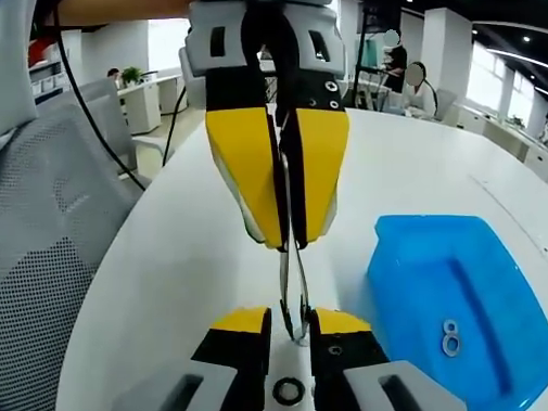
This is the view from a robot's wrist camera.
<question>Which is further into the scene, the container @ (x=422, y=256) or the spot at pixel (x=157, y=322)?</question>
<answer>The container @ (x=422, y=256).</answer>
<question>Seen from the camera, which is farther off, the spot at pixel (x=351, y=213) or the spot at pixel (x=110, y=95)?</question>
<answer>The spot at pixel (x=110, y=95).</answer>
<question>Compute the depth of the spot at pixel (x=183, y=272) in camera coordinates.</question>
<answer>6.9in.</answer>
